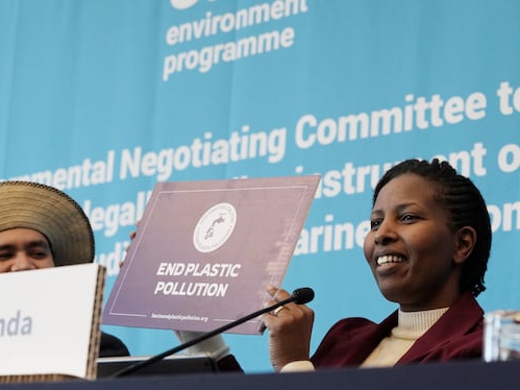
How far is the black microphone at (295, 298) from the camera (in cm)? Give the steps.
Opposite edges: (114, 375), (314, 293)
Real size across the line of sight: about 32.5 cm
Size in the image = sqrt((314 - 114)^2 + (375 - 293)^2) = 216 px
Focal length: about 2280 px
Distance from the camera = focal length * real size / size in the image = 2280 * 32.5 / 216 = 343.1 cm
